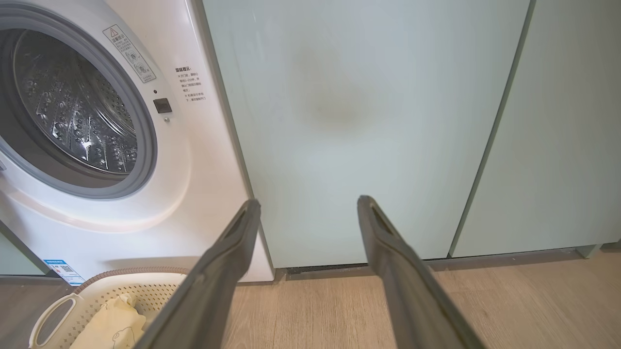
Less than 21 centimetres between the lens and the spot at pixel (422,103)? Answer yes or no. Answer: no
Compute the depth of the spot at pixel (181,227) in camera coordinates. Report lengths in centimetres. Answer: 49.2 centimetres
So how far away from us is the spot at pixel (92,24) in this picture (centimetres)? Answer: 30.5 centimetres
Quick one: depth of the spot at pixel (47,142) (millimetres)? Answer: 480 millimetres
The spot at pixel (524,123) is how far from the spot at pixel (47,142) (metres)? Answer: 0.913 metres
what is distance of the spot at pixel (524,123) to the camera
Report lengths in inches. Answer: 14.5 inches
